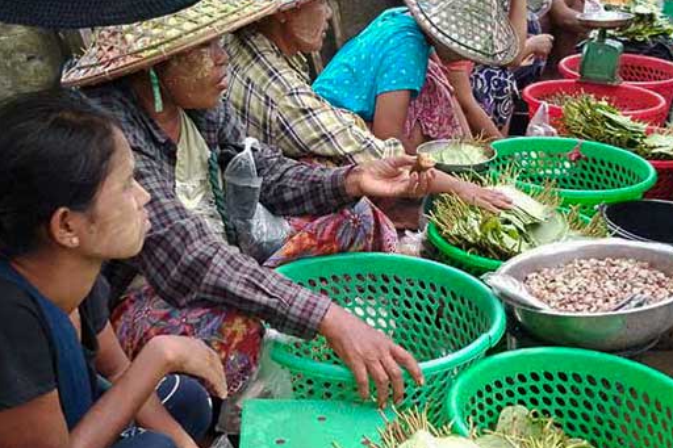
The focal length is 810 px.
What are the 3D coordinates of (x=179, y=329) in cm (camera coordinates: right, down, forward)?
(-43, 29, 226)

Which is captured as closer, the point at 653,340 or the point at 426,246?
the point at 653,340

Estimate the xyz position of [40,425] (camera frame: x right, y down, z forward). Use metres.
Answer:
(-0.54, 0.37, 1.53)

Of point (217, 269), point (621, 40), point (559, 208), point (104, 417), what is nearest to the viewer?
point (104, 417)

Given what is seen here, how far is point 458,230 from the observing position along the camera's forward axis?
9.09ft

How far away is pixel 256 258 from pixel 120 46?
76 cm

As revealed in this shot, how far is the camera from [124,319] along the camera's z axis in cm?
236

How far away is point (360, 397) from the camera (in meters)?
2.03

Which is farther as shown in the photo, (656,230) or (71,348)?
(656,230)

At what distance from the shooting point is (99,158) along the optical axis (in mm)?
1603

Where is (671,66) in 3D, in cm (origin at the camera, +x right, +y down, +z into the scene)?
(205, -97, 488)

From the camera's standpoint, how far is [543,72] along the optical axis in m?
5.69

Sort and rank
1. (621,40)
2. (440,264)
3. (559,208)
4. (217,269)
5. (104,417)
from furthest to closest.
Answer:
(621,40), (559,208), (440,264), (217,269), (104,417)

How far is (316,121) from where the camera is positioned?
2.85 m

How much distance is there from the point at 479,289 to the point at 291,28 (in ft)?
3.93

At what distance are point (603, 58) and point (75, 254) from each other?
3506 mm

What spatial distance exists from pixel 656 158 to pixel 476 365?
2.07 m

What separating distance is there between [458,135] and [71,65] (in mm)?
1797

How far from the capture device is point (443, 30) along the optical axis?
3306 millimetres

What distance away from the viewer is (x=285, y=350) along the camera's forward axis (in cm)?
221

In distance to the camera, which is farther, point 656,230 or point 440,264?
point 656,230

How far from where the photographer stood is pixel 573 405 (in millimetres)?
2233

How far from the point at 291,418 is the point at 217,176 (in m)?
0.84
